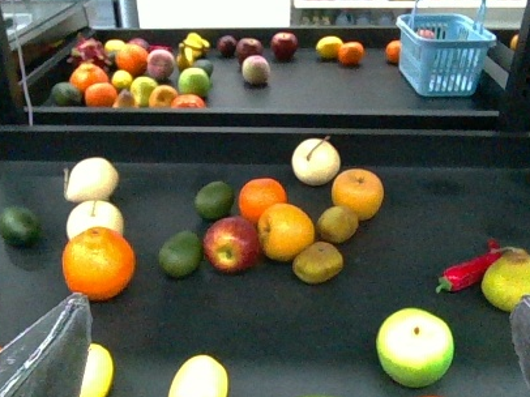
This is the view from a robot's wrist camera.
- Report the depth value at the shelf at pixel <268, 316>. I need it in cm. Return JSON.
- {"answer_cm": 68.2}
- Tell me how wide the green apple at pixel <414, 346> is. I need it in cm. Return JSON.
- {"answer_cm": 8.1}
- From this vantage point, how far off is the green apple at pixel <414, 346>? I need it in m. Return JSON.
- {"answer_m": 0.560}
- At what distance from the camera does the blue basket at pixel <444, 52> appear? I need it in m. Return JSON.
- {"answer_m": 1.316}
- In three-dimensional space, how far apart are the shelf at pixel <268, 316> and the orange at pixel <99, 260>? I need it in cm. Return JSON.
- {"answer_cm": 23.0}
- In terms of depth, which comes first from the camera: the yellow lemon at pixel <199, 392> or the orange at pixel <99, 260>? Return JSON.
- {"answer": "yellow lemon"}
